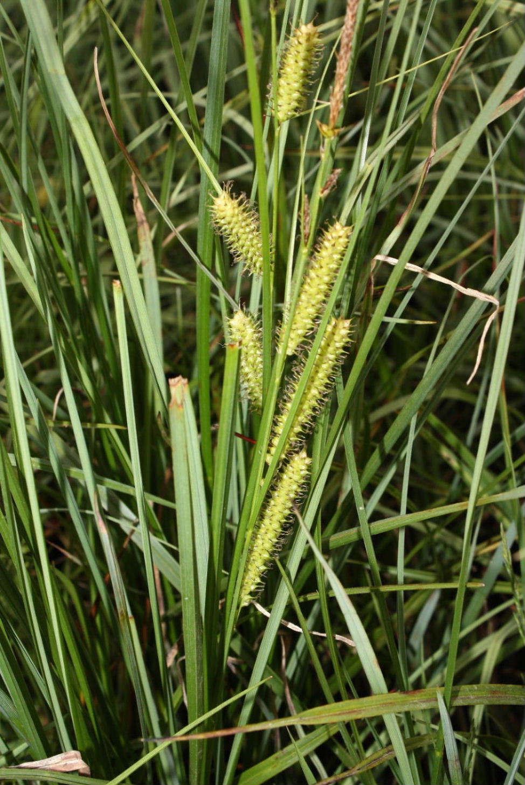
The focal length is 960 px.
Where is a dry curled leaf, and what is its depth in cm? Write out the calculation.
Location: (60, 764)
Edges: (9, 766), (87, 764)
Size in pixels = sqrt((87 - 9)^2 + (766 - 764)^2) = 78 px
Physical size: about 2.5 cm
Distance from the camera = focal length * physical size / size in pixels = 960 * 2.5 / 78 = 30.8 cm
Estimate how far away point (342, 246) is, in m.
0.282
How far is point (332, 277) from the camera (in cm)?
28.6
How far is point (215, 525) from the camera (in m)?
0.309
